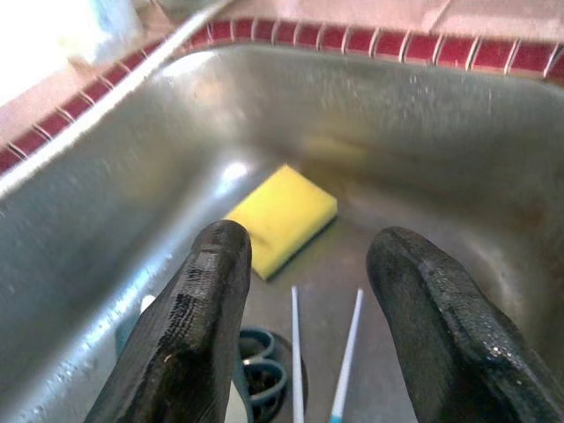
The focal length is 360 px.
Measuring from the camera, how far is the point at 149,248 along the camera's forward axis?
323 millimetres

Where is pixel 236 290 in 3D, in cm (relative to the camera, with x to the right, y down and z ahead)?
(-1.1, 1.7, 7.8)

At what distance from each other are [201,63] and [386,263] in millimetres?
255

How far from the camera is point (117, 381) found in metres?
0.055

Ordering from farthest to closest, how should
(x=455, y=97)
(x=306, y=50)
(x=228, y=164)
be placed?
(x=228, y=164), (x=306, y=50), (x=455, y=97)

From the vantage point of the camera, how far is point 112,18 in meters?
0.267

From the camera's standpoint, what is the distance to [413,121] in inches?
9.79

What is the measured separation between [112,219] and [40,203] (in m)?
0.056

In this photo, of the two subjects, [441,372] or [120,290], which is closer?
[441,372]

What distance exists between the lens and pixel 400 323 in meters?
0.084

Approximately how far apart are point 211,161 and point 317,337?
0.190 meters

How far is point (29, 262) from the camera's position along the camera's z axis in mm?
243

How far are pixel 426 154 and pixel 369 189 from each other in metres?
0.067

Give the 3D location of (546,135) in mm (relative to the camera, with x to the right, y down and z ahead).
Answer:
(146, -42, 197)

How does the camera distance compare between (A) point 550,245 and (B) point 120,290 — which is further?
(B) point 120,290

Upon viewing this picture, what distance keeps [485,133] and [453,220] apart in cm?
8.6

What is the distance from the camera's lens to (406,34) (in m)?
0.221

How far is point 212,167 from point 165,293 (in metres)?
0.293

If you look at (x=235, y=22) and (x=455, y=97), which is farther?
(x=235, y=22)

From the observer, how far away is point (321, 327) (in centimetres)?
28.3

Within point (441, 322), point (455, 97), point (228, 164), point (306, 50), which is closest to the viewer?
point (441, 322)

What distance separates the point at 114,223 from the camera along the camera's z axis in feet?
0.945

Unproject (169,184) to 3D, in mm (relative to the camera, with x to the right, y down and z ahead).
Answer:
(-105, -24, 323)
